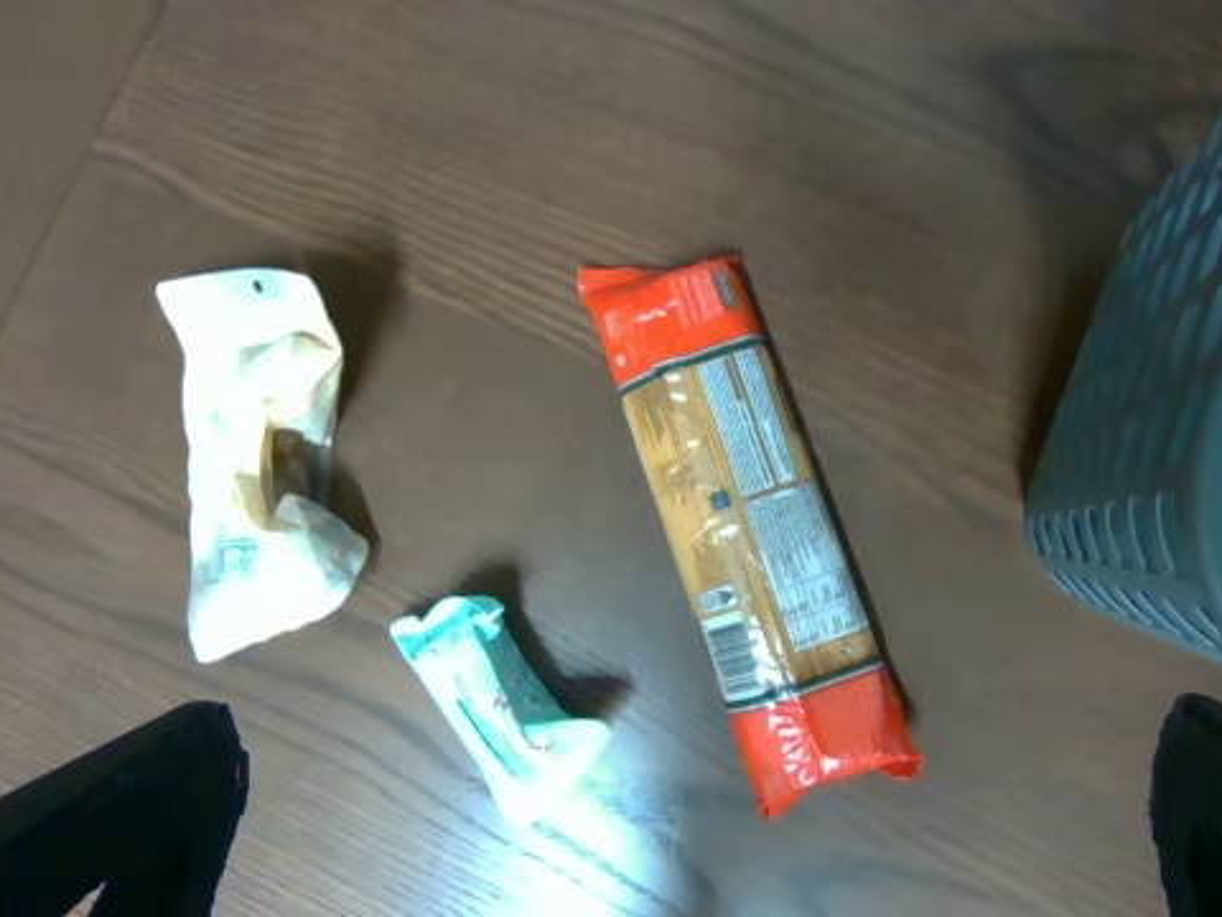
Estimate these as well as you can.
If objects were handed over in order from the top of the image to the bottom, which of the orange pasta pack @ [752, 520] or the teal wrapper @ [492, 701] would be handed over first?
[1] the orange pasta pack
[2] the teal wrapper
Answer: 1
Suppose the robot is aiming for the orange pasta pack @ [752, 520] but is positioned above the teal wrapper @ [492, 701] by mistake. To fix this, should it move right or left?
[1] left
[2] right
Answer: 2
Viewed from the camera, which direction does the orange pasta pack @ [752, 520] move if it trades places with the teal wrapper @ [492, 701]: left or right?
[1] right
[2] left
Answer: 2
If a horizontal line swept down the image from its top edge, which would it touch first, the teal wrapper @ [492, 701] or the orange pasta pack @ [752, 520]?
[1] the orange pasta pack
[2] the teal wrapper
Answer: 1
